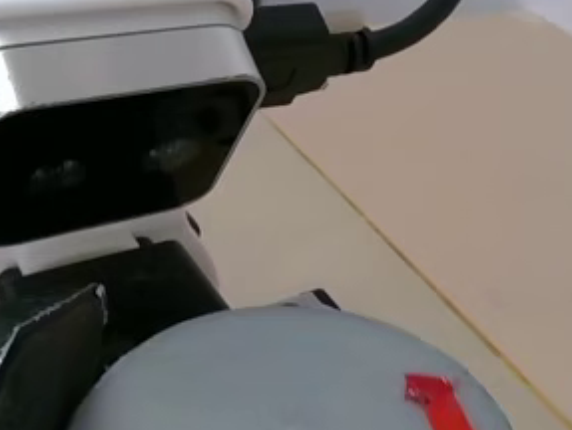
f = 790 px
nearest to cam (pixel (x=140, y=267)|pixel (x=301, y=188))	Pixel (x=140, y=267)
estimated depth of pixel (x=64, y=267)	5.8 inches
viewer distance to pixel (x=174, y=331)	3.7 inches
